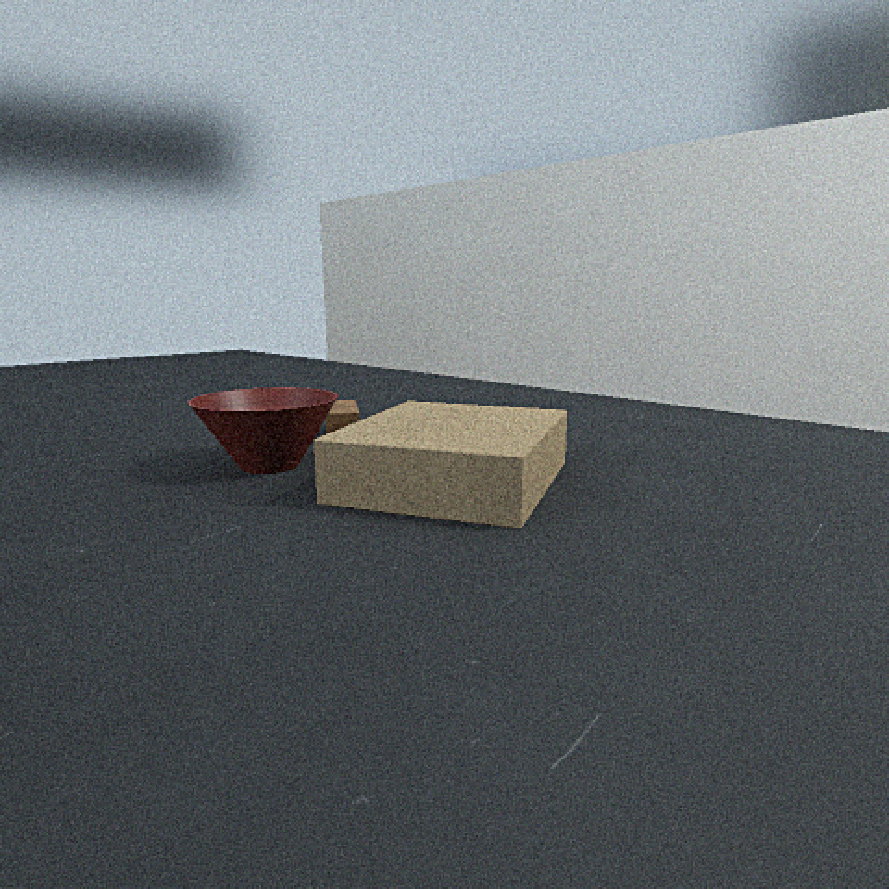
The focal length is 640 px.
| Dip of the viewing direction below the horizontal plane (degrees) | 14 |
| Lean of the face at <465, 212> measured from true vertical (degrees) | 0 |
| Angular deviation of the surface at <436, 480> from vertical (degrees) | 0 |
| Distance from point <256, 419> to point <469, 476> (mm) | 147 |
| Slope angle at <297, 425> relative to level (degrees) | 58 |
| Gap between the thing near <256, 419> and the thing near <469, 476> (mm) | 27 |
